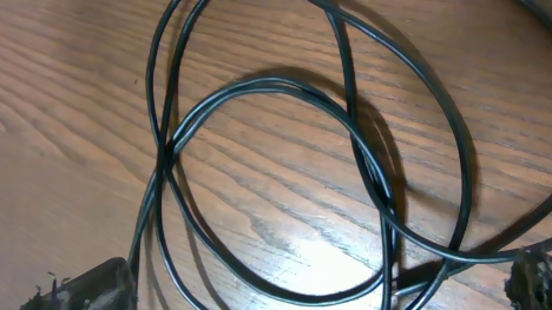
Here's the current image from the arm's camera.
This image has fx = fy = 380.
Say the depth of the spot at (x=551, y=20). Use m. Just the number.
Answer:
0.160
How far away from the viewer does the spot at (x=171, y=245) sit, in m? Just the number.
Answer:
0.261
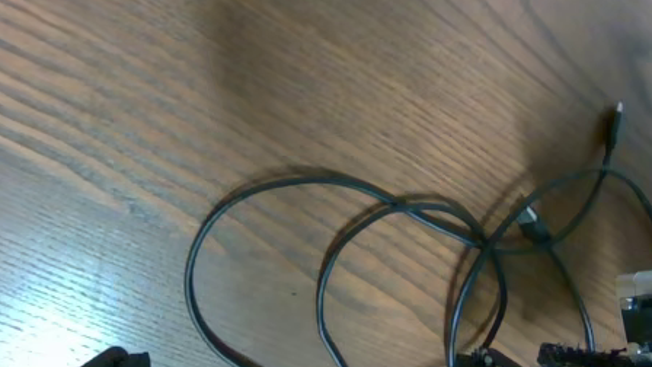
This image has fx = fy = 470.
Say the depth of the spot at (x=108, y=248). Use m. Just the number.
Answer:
0.254
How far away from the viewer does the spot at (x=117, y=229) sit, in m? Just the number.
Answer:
0.255
